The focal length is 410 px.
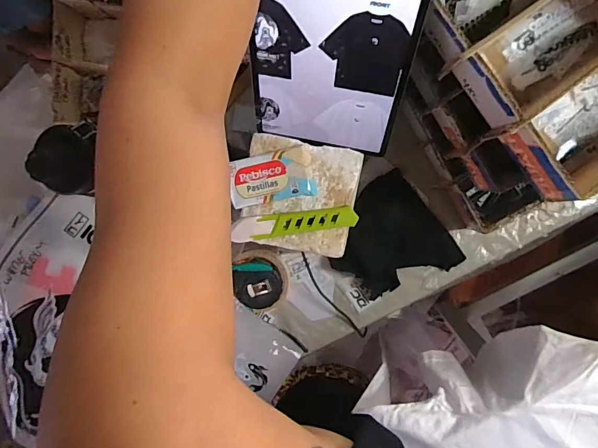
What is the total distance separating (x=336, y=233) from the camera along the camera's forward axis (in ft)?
1.669

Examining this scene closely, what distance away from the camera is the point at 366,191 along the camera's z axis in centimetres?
59.1

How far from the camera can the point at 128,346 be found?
0.615 feet

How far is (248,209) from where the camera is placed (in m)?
0.524

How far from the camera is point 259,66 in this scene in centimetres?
44.1

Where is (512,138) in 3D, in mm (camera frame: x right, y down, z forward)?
(207, -83, 404)

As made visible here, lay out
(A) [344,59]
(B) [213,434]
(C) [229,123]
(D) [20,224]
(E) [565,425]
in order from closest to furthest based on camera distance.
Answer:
(B) [213,434], (A) [344,59], (E) [565,425], (C) [229,123], (D) [20,224]

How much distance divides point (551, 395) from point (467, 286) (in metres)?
0.900

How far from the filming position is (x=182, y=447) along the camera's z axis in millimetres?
177

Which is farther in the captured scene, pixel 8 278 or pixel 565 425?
pixel 8 278

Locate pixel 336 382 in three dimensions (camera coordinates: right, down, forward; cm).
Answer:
(6.7, 28.0, 73.1)

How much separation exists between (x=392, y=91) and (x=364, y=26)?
7.6cm

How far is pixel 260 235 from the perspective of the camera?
1.674 ft

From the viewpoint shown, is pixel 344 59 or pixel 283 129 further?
pixel 283 129

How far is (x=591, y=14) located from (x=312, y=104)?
287 millimetres

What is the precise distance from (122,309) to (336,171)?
347 millimetres

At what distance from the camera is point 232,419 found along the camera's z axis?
0.196 metres

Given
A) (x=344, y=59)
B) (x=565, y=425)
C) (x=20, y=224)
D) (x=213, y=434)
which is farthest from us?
(x=20, y=224)

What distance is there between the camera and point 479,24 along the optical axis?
406 mm

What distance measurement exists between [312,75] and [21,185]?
574 millimetres

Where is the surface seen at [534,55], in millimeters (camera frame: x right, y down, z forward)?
(235, -168, 416)

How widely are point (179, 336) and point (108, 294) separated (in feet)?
0.141
